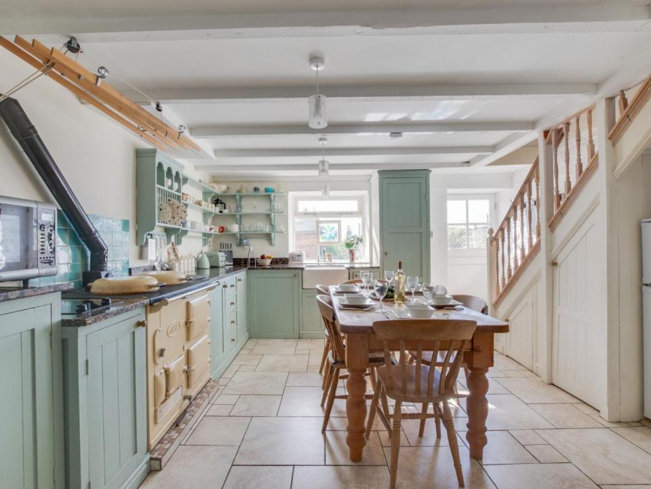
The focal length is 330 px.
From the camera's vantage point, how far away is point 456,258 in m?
5.55

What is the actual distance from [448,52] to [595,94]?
1.30 meters

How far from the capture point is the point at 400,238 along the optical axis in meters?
4.60

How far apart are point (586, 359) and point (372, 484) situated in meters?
2.06

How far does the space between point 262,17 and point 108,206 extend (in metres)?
1.89

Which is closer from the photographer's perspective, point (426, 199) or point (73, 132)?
point (73, 132)

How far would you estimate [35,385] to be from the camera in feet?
3.99

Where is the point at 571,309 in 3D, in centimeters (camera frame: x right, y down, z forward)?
(209, 55, 279)

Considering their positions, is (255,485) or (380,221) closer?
(255,485)

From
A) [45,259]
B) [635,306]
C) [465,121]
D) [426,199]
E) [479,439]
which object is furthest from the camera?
[426,199]

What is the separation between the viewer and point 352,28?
1.61 m

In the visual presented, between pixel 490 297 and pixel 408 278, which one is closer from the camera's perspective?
pixel 408 278

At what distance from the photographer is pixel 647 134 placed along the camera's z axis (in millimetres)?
2098

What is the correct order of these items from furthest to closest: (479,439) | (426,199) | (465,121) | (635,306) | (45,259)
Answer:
1. (426,199)
2. (465,121)
3. (635,306)
4. (479,439)
5. (45,259)

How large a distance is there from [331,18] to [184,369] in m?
2.35

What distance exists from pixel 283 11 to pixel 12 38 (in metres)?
1.33

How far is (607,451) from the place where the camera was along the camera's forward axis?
201 cm

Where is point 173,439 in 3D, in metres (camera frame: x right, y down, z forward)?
(-0.94, 1.21, 2.03)

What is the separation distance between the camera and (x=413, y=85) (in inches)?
93.1

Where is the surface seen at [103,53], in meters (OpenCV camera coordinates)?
(-1.31, -1.13, 1.93)

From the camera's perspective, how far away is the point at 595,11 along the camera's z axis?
158 centimetres

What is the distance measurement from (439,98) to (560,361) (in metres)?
2.48

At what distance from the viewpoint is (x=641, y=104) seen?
7.07 feet
